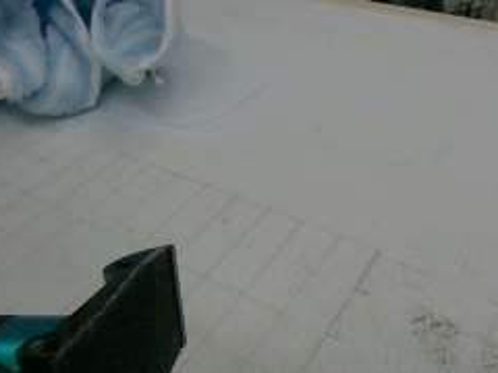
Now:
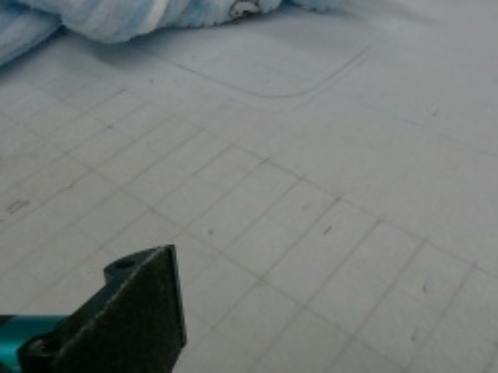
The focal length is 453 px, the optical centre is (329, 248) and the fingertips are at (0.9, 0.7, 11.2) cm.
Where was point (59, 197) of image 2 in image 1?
out of view
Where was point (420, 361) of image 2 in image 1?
[294, 305]
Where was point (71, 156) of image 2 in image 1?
[9, 184]
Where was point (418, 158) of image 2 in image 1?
[301, 163]
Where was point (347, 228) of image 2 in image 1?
[241, 218]
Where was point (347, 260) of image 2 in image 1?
[240, 241]
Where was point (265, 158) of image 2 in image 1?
[176, 173]
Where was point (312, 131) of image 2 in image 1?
[216, 150]
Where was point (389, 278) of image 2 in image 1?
[272, 251]
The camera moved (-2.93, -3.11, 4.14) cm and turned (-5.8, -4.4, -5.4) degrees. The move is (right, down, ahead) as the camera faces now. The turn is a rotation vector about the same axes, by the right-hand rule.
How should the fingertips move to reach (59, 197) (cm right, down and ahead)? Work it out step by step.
Same point in image 1: out of view, so can't triangulate
Estimated depth: about 18.5 cm
Right of the camera = (x - centre x) * depth / focal length = (59 - 329) * 18.5 / 453 = -11.0 cm
Down from the camera = (y - centre y) * depth / focal length = (197 - 248) * 18.5 / 453 = -2.1 cm
Offset = (right, down, depth) - fingertips = (-11.0, -2.1, 18.5) - (0.9, 0.7, 11.2) = (-11.9, -2.8, 7.3) cm
Between the fingers? no
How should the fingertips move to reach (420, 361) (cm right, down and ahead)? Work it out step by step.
Same point in image 1: (294, 305)
Lens distortion: small
Corrected for the turn = (294, 305) rotated by (5.8, 4.4, 5.4) degrees = (326, 257)
Disparity in y = 257 - 361 = -104 px
Pixels from centre = 257 - 248 = 9 px
Depth = (focal length * move down - pixels from centre * move ahead) / disparity = (453 * (-3.11) - 9 * 4.14) / (-104) = (-1408.83 - 37.26) / (-104) = -1446.09 / (-104) = 13.9 cm
Right of the camera = (x - centre x) * depth / focal length = (420 - 329) * 13.9 / 453 = 2.8 cm
Down from the camera = (y - centre y) * depth / focal length = (361 - 248) * 13.9 / 453 = 3.5 cm
Offset = (right, down, depth) - fingertips = (2.8, 3.5, 13.9) - (0.9, 0.7, 11.2) = (1.9, 2.8, 2.7) cm
Between the fingers? no
